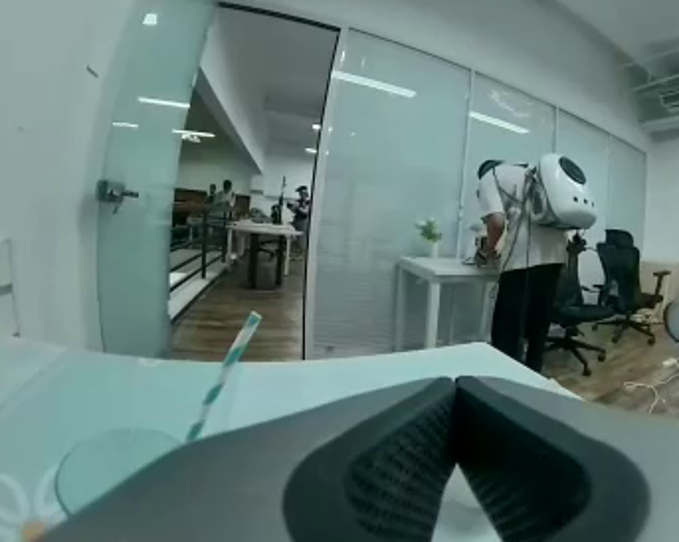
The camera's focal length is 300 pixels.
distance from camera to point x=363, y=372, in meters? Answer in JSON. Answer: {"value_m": 0.45}
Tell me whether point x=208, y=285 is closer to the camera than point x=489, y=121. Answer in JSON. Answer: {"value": false}
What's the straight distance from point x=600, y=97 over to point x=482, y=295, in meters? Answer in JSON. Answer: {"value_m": 2.85}
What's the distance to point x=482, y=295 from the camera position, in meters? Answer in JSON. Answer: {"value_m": 2.16}
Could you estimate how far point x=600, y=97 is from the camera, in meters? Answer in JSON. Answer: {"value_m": 2.17}
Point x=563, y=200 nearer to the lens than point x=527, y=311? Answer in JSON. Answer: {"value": true}
